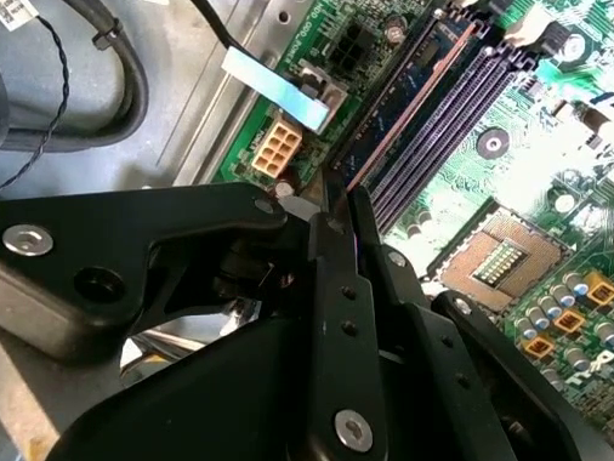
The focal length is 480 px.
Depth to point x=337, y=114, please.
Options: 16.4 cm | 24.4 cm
16.4 cm
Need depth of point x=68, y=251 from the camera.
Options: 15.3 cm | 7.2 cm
7.2 cm
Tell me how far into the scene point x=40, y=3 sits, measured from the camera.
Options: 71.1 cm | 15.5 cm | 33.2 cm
15.5 cm
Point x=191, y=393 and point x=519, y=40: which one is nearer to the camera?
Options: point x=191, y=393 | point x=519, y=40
point x=191, y=393
